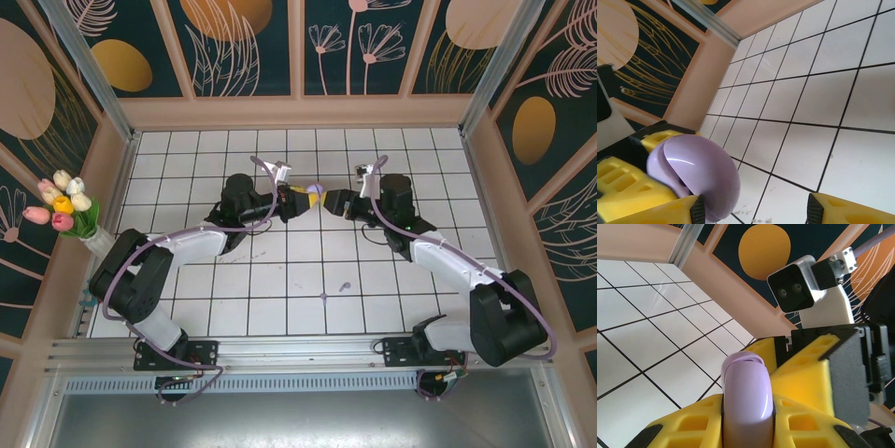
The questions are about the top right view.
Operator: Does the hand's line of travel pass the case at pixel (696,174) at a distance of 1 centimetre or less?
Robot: No.
